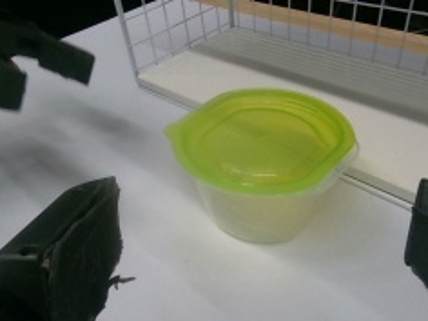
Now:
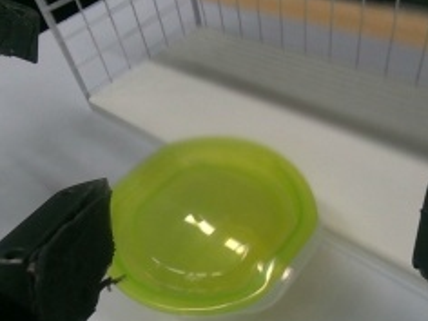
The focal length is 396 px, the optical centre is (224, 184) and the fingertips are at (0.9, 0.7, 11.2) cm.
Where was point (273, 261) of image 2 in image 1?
[317, 167]
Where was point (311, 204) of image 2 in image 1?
[349, 132]
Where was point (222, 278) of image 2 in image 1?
[276, 177]
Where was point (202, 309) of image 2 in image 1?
[260, 196]
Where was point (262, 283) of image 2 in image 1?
[312, 176]
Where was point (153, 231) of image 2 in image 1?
[216, 148]
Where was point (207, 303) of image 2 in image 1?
[264, 192]
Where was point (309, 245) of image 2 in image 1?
[347, 159]
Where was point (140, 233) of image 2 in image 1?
[206, 148]
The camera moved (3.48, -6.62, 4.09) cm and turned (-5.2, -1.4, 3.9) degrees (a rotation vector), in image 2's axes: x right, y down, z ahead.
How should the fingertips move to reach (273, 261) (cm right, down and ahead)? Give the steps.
In image 1: (317, 167)
Lens distortion: small
Without the rotation = (317, 167) rotated by (5.2, 1.4, -3.9) degrees = (326, 124)
Parallax in y = 124 − 261 = -137 px
Pixels from centre = 124 − 184 = -60 px
Depth = (focal length × move down − pixels from centre × move ahead) ÷ parallax = (396 × (-6.62) − (-60) × 4.09) ÷ (-137) = (-2621.52 − (-245.4)) ÷ (-137) = -2376.12 ÷ (-137) = 17.3 cm
Right of the camera = (x − centre x) × depth ÷ focal length = (273 − 224) × 17.3 ÷ 396 = 2.1 cm
Down from the camera = (y − centre y) × depth ÷ focal length = (261 − 184) × 17.3 ÷ 396 = 3.4 cm
From the fingertips = (right, down, depth) − fingertips = (2.1, 3.4, 17.3) − (0.9, 0.7, 11.2) = (1.2, 2.7, 6.1) cm
Is that point where the fingertips would close? no
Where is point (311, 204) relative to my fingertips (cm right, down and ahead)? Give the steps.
In image 1: (349, 132)
Lens distortion: small
Without the rotation = (349, 132) rotated by (5.2, 1.4, -3.9) degrees = (357, 85)
Parallax in y = 85 − 204 = -119 px
Pixels from centre = 85 − 184 = -99 px
Depth = (focal length × move down − pixels from centre × move ahead) ÷ parallax = (396 × (-6.62) − (-99) × 4.09) ÷ (-119) = (-2621.52 − (-404.91)) ÷ (-119) = -2216.61 ÷ (-119) = 18.6 cm
Right of the camera = (x − centre x) × depth ÷ focal length = (311 − 224) × 18.6 ÷ 396 = 4.1 cm
Down from the camera = (y − centre y) × depth ÷ focal length = (204 − 184) × 18.6 ÷ 396 = 0.9 cm
From the fingertips = (right, down, depth) − fingertips = (4.1, 0.9, 18.6) − (0.9, 0.7, 11.2) = (3.2, 0.2, 7.4) cm
Is that point where the fingertips would close? no
